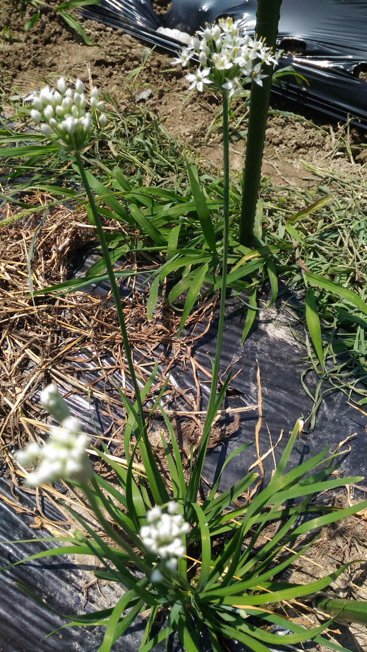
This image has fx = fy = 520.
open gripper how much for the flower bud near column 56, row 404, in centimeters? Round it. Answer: 1
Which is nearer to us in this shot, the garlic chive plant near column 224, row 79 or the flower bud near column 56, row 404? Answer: flower bud
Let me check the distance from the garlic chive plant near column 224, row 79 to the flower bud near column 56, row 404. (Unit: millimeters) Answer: 229
